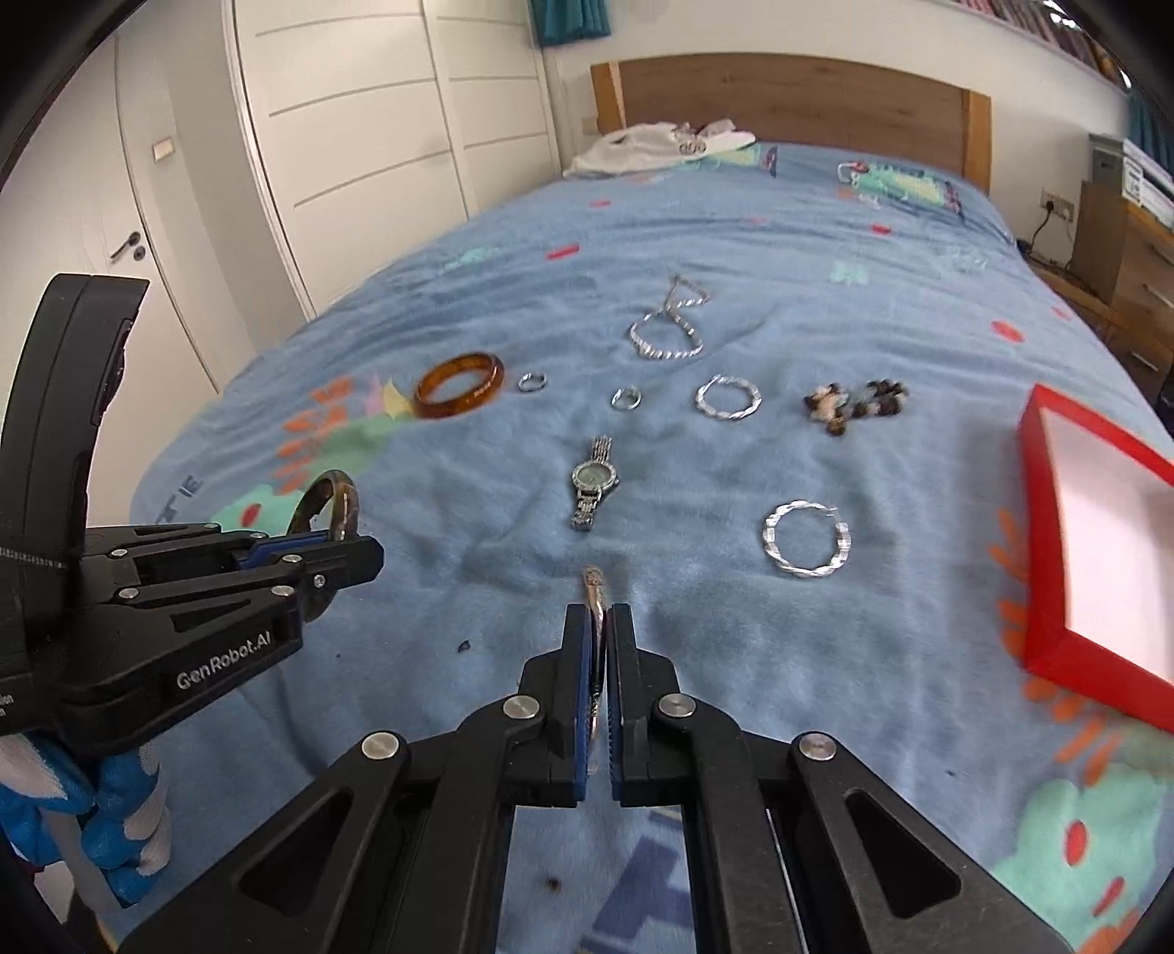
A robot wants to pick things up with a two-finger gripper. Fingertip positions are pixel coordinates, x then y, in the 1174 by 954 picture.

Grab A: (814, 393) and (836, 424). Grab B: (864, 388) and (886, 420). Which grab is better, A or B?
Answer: A

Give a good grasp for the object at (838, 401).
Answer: [[823, 379], [831, 435]]

